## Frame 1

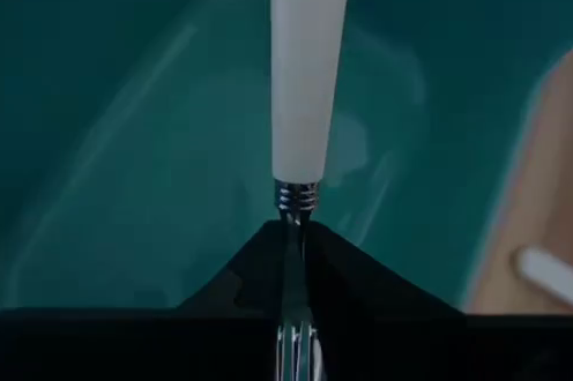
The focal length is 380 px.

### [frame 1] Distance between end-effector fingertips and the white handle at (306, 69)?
Approximately 5.3 centimeters

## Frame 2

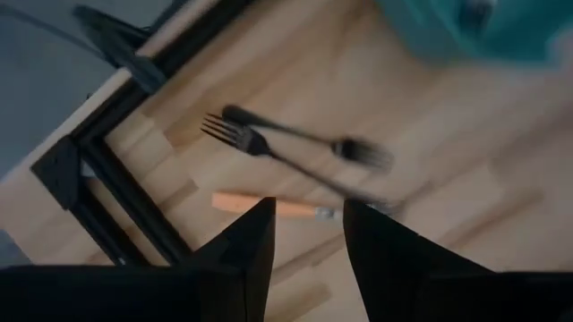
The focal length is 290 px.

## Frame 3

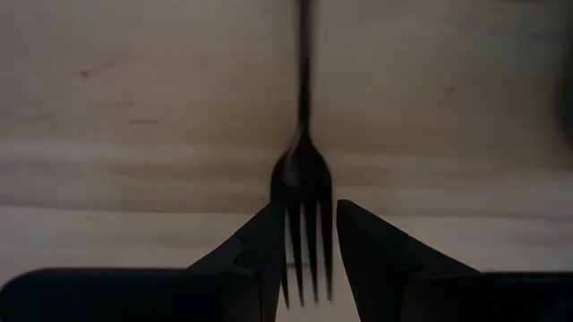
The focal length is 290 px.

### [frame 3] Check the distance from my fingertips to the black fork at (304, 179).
Approximately 1.4 centimeters

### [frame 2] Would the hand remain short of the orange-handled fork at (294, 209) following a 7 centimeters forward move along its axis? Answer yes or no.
Yes

